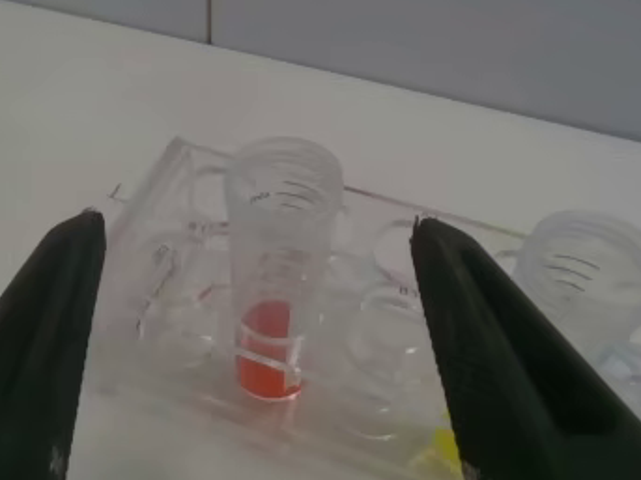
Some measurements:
Question: The spot at pixel (598,281) nearer to the lens than the spot at pixel (60,137)?
Answer: yep

Question: Guess how far the rack seen at (174,183) is from the lens. Measure in inches. A rough figure will do. Digits only.
Answer: 13

Question: The spot at pixel (604,419) or the spot at pixel (232,413), farther from camera?
Answer: spot at pixel (232,413)

Question: The spot at pixel (249,131) — depth (inches)? A rough figure will do. Digits only.
Answer: 14

Question: In three-dimensional space, how far apart are the spot at pixel (60,137) and the rack seen at (174,183) (inches)? A rough figure will do. Digits only.
Answer: 3

Question: Between the spot at pixel (249,131) and the spot at pixel (598,281), what's the distance (inches)? A rough figure will do. Digits only.
Answer: 9

Question: Please tell me the depth of the spot at pixel (484,172) as seen from the camera. Measure in inches. A rough figure will do. Digits only.
Answer: 14

